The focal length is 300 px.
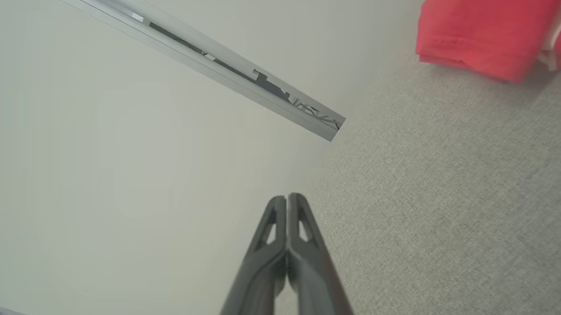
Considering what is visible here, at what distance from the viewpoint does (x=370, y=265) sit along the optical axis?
23.5 cm

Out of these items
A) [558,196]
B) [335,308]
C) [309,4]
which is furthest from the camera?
[309,4]

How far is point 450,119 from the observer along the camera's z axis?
0.23 m

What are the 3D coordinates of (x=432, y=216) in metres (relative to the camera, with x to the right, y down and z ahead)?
(0.101, 0.039, 0.201)

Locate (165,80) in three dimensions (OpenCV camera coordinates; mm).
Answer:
(-267, -179, 699)

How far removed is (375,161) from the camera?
29.6 centimetres

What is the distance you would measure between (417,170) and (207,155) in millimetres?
623

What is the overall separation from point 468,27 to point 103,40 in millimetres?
690

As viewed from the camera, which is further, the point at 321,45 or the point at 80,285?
the point at 80,285

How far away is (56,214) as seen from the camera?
0.82 metres

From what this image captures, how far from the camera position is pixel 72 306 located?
37.51 inches

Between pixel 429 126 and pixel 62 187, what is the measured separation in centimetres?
89.1

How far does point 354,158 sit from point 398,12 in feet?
1.53

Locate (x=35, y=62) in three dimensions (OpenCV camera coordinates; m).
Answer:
(-0.525, -0.205, 0.634)

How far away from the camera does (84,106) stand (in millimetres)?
707

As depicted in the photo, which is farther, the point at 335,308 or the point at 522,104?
the point at 522,104

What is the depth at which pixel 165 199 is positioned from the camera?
82.8 cm

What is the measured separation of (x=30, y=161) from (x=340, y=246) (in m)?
0.83

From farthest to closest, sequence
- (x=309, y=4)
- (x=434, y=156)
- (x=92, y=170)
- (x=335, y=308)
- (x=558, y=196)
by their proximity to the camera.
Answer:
(x=92, y=170) → (x=309, y=4) → (x=434, y=156) → (x=558, y=196) → (x=335, y=308)

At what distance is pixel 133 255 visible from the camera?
0.90 meters

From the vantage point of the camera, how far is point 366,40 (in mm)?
674

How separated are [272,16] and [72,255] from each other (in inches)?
34.20

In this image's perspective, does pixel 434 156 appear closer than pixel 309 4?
Yes
